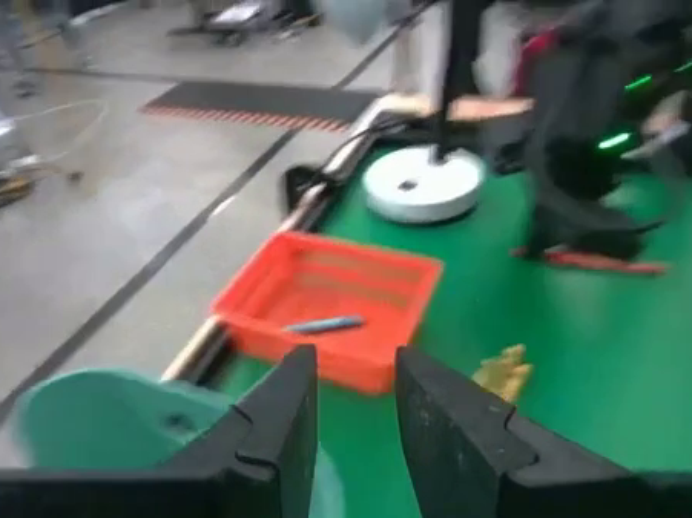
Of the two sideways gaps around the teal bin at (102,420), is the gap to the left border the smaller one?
yes
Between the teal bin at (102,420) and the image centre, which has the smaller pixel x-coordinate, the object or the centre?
the object
